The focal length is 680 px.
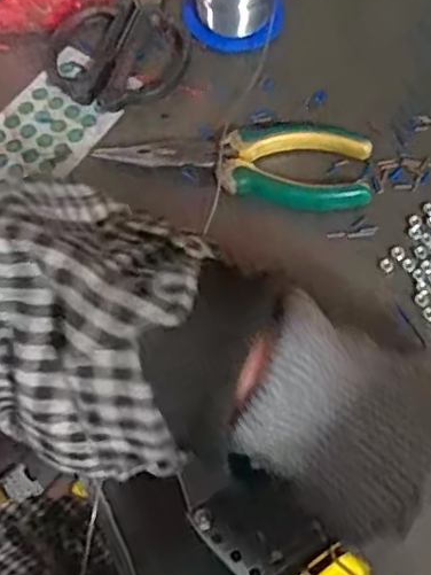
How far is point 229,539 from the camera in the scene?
28.4 centimetres

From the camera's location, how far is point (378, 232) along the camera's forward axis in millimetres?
367

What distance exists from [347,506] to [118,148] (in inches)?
10.57

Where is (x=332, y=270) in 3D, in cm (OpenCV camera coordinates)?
(6.4, -0.9, 36.4)

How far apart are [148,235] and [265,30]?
0.238 meters

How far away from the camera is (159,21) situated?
439 millimetres

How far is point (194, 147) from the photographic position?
15.61 inches

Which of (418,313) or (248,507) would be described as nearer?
(248,507)

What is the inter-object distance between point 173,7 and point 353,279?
22.1 cm

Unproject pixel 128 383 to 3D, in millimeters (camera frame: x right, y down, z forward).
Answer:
(-25, 28, 199)

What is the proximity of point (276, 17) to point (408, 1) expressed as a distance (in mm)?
102

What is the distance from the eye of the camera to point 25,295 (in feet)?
0.691

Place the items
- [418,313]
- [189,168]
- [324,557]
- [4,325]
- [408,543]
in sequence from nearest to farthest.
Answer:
1. [408,543]
2. [4,325]
3. [324,557]
4. [418,313]
5. [189,168]

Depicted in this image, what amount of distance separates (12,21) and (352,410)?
0.359 meters

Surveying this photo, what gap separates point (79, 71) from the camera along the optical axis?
43.1cm

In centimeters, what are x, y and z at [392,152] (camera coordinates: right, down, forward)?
(10.3, -7.9, 38.9)

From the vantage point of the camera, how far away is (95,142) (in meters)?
0.409

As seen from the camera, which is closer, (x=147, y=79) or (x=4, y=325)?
(x=4, y=325)

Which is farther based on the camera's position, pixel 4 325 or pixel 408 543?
pixel 4 325

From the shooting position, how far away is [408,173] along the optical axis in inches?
15.10

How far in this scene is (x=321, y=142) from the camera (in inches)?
15.13

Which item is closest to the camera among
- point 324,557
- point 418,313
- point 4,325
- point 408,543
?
point 408,543

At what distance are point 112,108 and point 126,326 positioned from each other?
0.248 metres
